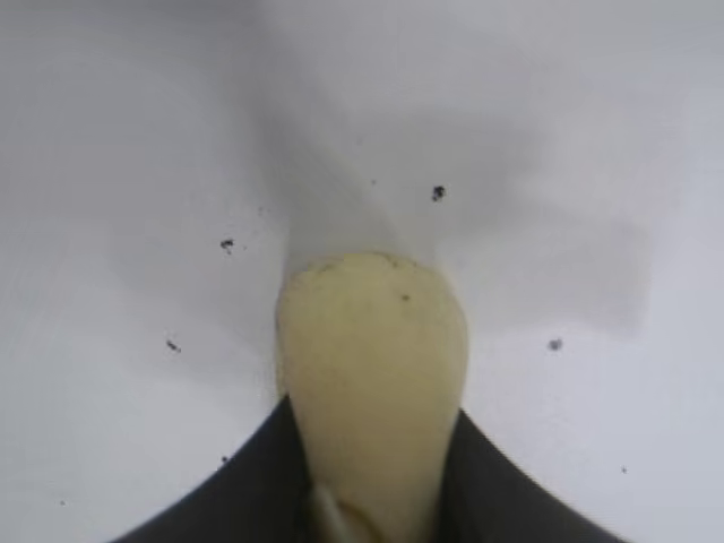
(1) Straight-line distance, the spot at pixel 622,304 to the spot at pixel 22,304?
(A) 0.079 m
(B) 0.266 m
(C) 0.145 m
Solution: C
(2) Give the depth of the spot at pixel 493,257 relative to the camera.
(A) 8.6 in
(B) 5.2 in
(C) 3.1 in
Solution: B
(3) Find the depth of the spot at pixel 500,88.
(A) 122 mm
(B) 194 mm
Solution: A
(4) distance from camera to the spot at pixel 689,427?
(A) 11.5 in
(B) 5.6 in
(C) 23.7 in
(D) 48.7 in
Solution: B
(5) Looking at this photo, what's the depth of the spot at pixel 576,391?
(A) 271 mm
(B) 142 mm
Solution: B
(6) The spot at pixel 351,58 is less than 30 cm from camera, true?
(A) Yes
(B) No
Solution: A
